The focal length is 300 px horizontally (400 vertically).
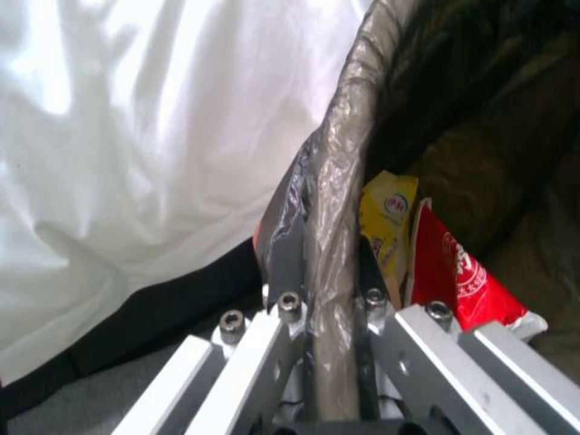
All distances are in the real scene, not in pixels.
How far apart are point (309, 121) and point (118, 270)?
0.578ft

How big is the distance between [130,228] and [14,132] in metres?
0.07

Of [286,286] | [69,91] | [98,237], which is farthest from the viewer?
[98,237]

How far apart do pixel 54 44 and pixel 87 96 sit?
0.02m

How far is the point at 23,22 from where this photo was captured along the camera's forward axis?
0.473ft

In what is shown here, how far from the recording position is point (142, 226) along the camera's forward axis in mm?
213

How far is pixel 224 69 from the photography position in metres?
0.19

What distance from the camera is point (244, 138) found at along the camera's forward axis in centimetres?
21.5

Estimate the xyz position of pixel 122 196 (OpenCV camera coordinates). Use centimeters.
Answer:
(-10.9, -1.2, 19.3)

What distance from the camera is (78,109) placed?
163 millimetres

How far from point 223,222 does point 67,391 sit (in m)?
0.25

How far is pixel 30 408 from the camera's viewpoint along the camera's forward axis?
1.061 feet

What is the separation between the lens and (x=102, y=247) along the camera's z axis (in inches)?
8.07

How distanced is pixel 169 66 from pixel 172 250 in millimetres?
118

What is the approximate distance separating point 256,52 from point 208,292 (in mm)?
234

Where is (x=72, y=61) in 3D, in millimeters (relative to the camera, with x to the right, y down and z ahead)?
(-117, -64, 156)

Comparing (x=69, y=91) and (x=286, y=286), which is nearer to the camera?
(x=286, y=286)

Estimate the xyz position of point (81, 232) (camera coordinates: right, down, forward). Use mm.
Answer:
(-134, 5, 189)

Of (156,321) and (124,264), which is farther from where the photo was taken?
(156,321)

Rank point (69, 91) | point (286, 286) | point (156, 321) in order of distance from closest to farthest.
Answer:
point (286, 286)
point (69, 91)
point (156, 321)

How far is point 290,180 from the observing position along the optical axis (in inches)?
5.46

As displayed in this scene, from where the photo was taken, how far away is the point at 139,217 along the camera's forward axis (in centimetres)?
20.7
